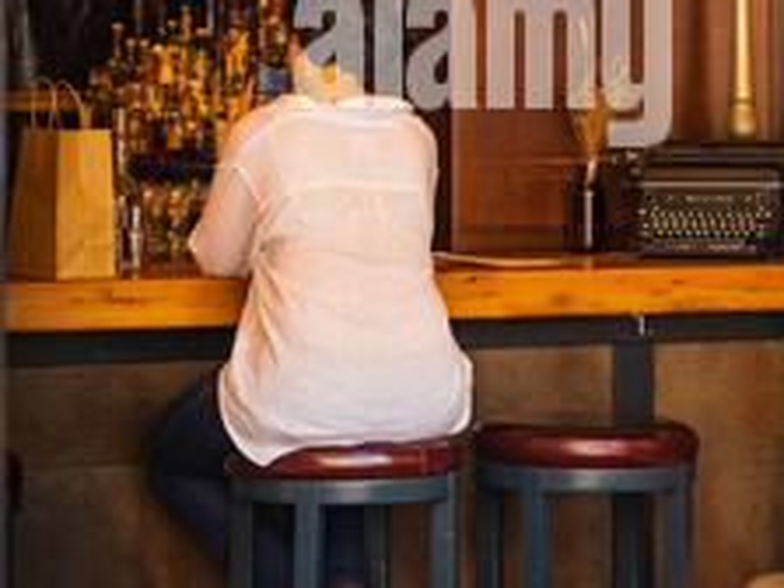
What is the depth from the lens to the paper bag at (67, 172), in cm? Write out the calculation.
Opposite edges: (61, 85), (61, 281)
Actual span across the line of sight ≈ 37.7 cm
Apparent span = 281 − 85 = 196 px
Focal length ≈ 2990 px
Depth = focal length × actual span ÷ apparent span = 2990 × 37.7 ÷ 196 = 575.1 cm
